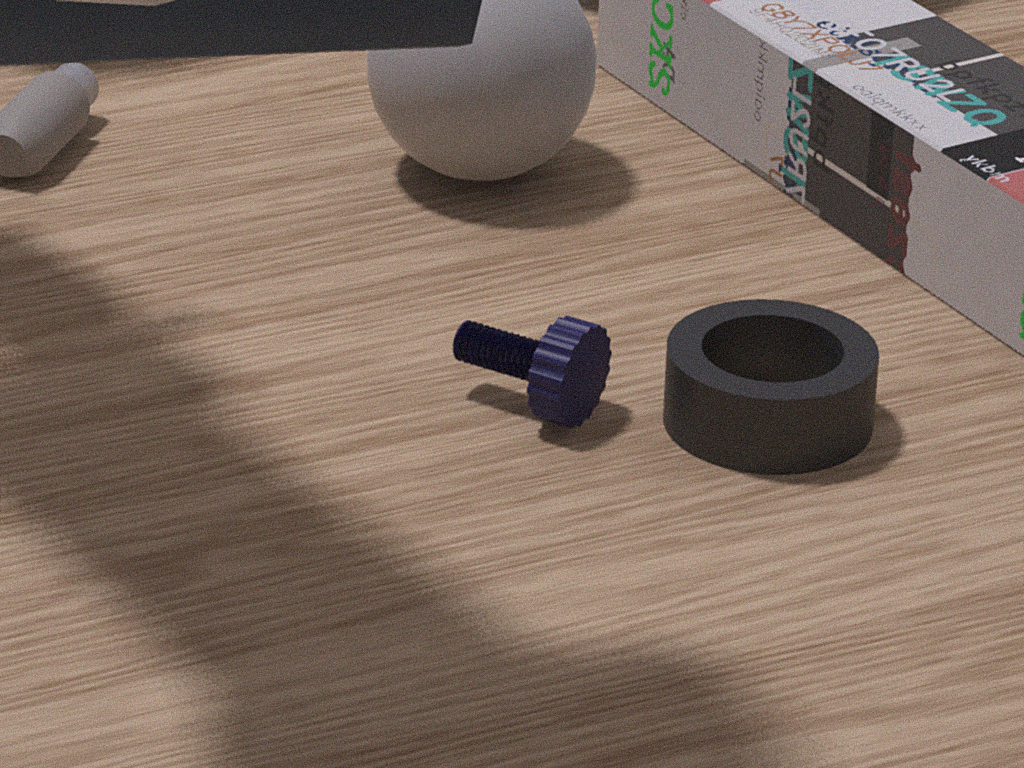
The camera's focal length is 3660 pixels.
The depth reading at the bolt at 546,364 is 811 mm.
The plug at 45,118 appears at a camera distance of 924 mm.
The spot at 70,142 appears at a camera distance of 948 mm.
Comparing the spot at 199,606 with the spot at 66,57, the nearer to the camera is the spot at 66,57.
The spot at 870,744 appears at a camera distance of 715 mm.
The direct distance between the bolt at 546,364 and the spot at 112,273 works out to 129 mm.
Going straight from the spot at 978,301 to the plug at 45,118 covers 240 mm.
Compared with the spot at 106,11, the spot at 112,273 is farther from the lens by 251 mm.
